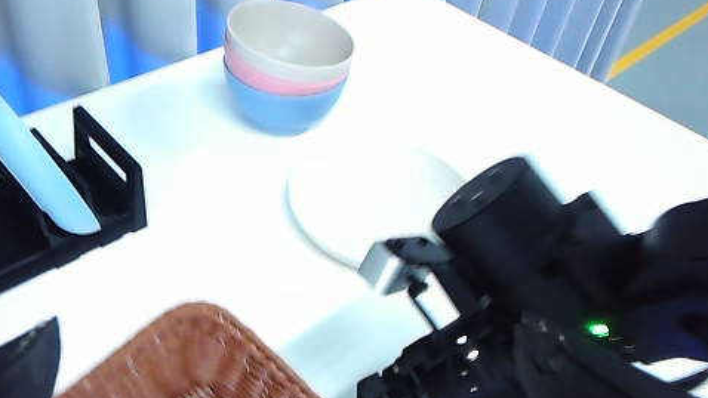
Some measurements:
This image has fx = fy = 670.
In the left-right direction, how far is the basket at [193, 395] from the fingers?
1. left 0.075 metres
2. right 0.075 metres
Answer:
1
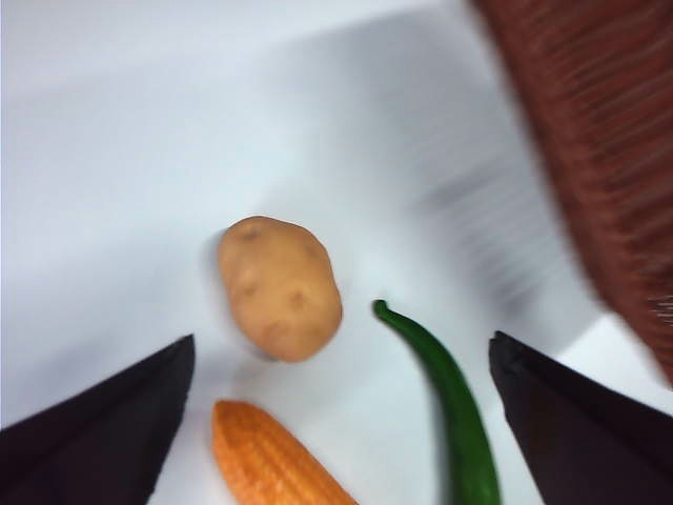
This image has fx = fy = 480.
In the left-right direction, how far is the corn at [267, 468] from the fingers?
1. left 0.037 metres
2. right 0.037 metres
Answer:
1
